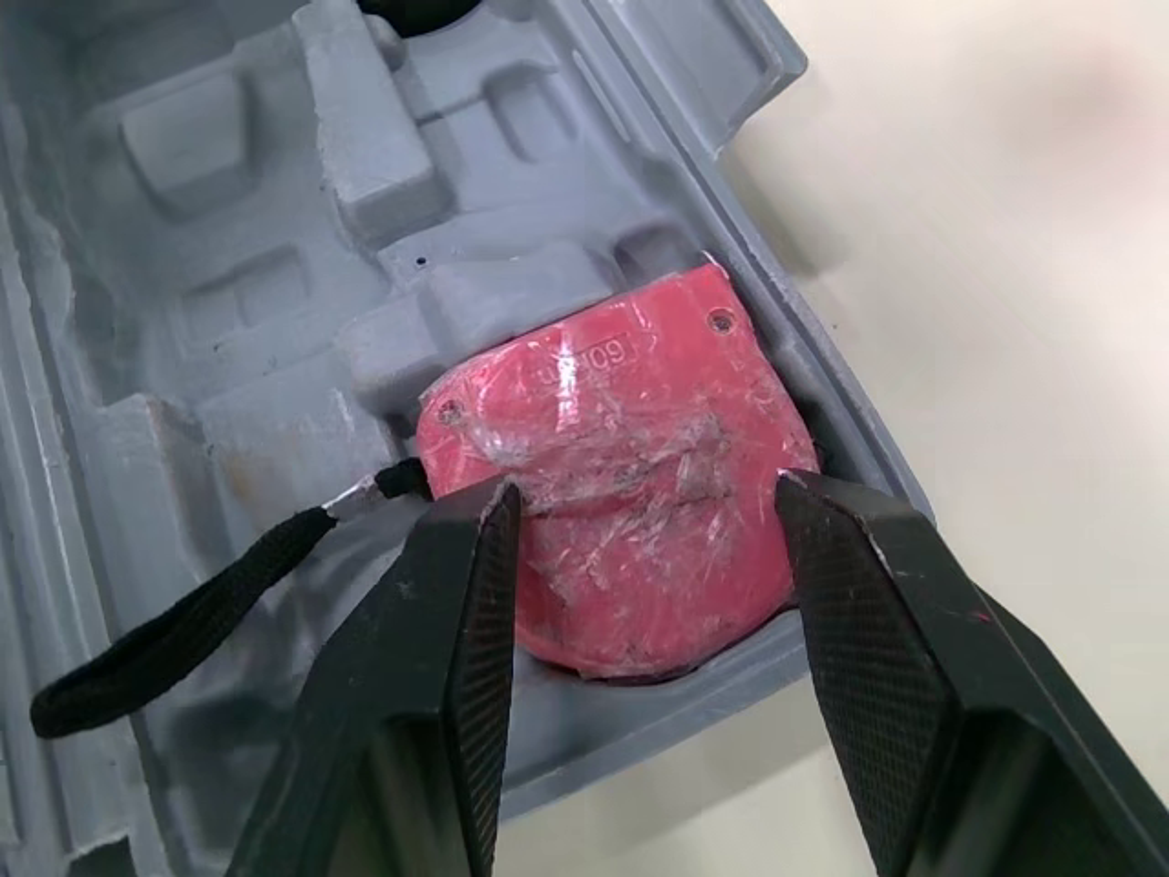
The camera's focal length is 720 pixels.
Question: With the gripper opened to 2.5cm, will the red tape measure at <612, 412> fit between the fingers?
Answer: no

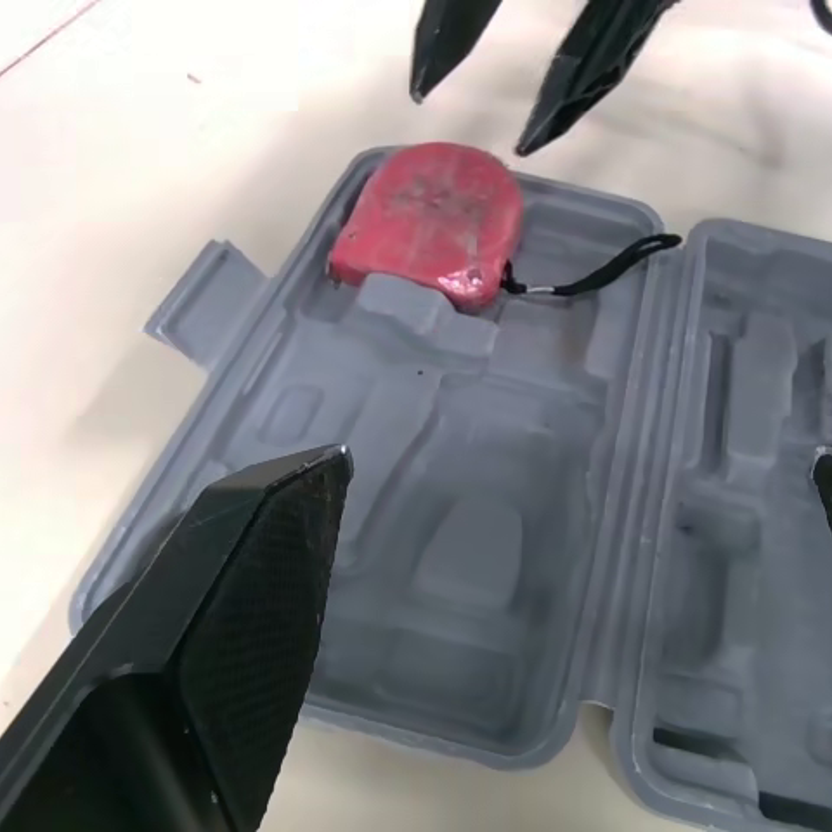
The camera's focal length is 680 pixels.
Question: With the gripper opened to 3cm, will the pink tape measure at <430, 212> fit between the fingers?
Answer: no

